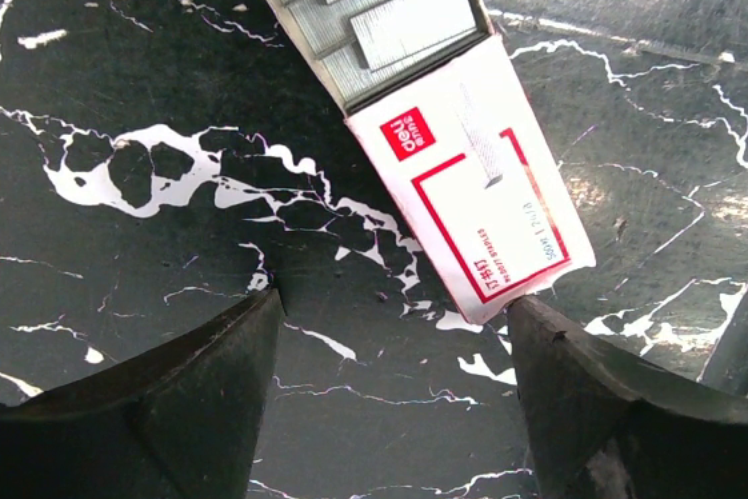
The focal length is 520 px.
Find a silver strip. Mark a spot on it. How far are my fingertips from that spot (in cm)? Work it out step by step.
Where the fingertips would meet: pixel (391, 303), depth: about 14.9 cm
Silver strip: pixel (432, 14), depth: about 11.2 cm
Forward = object depth - fingertip depth = 11.2 - 14.9 = -3.7 cm
Right of the fingertips: about 0.9 cm
Down from the fingertips: about -6.7 cm
Straight-line distance = sqrt(forward^2 + right^2 + down^2) = sqrt((-3.7)^2 + 0.9^2 + (-6.7)^2) = 7.7 cm
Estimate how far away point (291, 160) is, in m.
0.134
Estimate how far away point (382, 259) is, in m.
0.148
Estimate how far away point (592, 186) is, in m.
0.142
